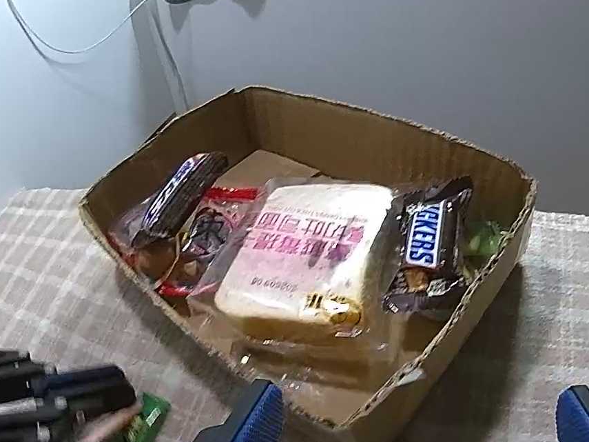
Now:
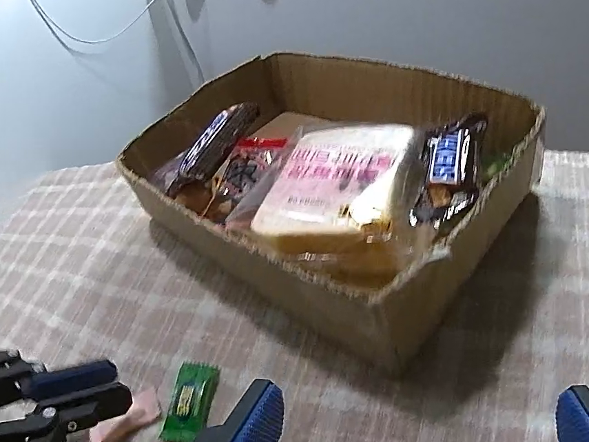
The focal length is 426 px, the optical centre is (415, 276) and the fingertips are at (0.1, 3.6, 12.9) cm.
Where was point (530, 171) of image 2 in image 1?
[517, 251]
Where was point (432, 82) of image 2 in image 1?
[415, 137]
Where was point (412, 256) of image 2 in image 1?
[384, 359]
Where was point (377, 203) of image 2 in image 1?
[347, 293]
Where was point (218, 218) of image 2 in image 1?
[183, 281]
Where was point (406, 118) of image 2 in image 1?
[385, 177]
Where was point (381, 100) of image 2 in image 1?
[359, 152]
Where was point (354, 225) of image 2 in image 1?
[322, 316]
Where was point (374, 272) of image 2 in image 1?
[345, 360]
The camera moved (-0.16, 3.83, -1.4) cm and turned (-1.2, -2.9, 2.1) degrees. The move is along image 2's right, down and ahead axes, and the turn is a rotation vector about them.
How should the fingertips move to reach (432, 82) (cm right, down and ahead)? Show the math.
Match in image 1: (415, 137)
Lens distortion: too large to triangulate
Depth ≈ 26.2 cm
Right of the camera ≈ 1.1 cm
Down from the camera ≈ -12.8 cm
Offset = (right, down, depth) - fingertips = (1.1, -12.8, 26.2) - (0.1, 3.6, 12.9) = (1.0, -16.4, 13.3) cm
Between the fingers? no
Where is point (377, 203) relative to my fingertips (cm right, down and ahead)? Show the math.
Match in image 1: (347, 293)
Lens distortion: small
Corrected for the turn = (347, 293) rotated by (1.2, 2.9, -2.1) degrees = (369, 286)
Shift in y = 286 - 203 = 83 px
Pixels from centre = 286 - 276 = 10 px
Depth = (focal length · move down - pixels from centre · move ahead) / shift = (426 · 3.83 - 10 · (-1.4)) / 83 = (1631.58 - (-14)) / 83 = 1645.58 / 83 = 19.8 cm
Right of the camera = (x - centre x) · depth / focal length = (377 - 415) · 19.8 / 426 = -1.8 cm
Down from the camera = (y - centre y) · depth / focal length = (203 - 276) · 19.8 / 426 = -3.4 cm
Offset = (right, down, depth) - fingertips = (-1.8, -3.4, 19.8) - (0.1, 3.6, 12.9) = (-1.9, -7.0, 6.9) cm
Between the fingers? no
